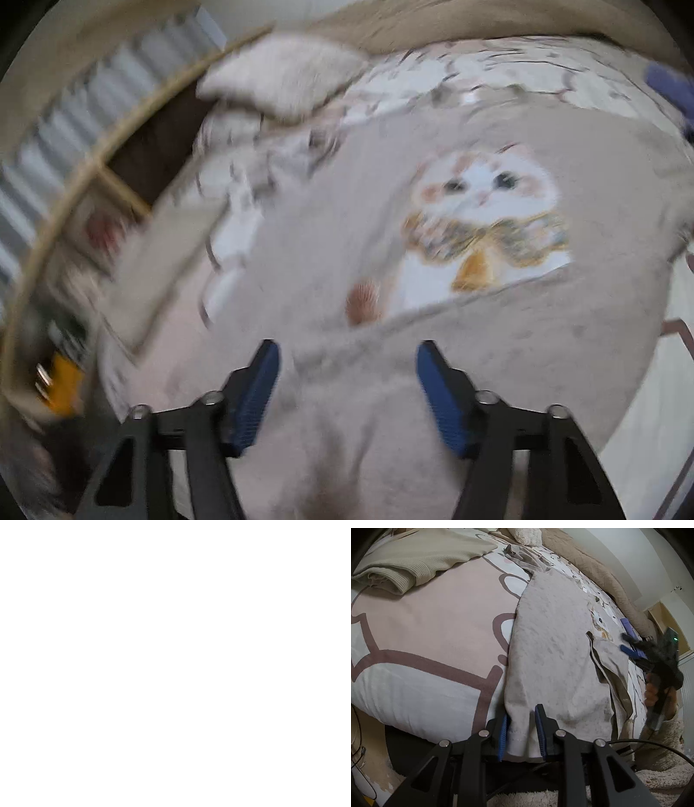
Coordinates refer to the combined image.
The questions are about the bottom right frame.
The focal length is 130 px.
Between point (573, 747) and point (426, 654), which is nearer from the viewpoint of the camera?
point (573, 747)

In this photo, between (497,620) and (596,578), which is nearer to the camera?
(497,620)

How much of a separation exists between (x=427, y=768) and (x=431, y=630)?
0.392 ft

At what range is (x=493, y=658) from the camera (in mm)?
131

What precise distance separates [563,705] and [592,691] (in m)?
0.074

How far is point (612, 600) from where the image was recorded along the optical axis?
2.851 ft

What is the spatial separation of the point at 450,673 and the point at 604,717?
0.225m

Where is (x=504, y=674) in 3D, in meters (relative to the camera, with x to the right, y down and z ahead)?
(-0.016, -0.001, 0.130)

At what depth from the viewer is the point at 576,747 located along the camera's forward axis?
61 millimetres

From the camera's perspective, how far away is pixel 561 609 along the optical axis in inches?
9.12

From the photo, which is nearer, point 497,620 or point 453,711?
point 453,711

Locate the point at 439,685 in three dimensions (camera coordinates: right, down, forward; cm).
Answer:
(-6.7, 0.9, 9.3)

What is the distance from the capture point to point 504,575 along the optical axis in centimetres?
21.8

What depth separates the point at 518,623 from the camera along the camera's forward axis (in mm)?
159

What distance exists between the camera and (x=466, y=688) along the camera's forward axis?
10.5 cm

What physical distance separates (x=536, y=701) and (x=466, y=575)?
22.3cm

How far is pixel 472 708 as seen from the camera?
0.338ft
